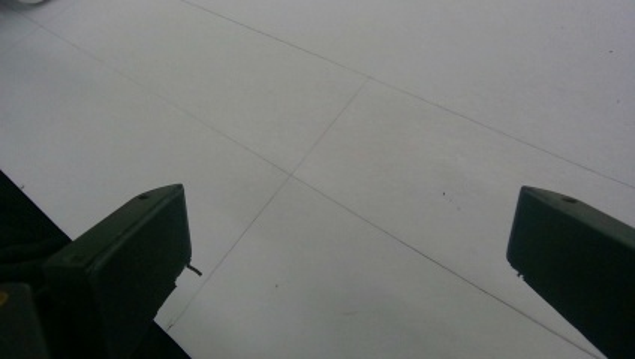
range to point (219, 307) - 0.174 metres
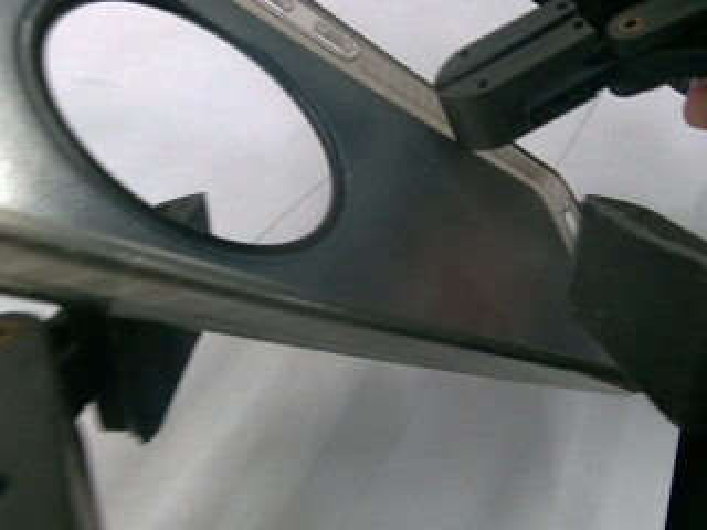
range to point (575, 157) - 0.306 metres
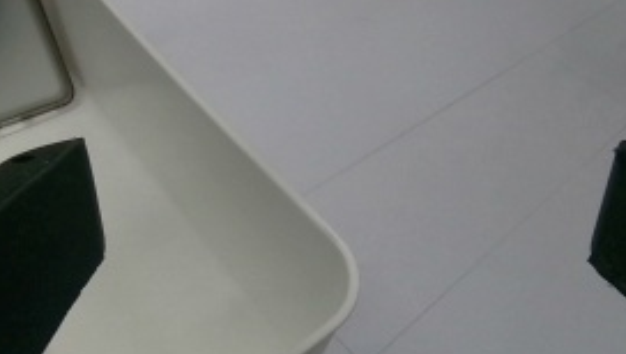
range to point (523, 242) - 0.283 metres
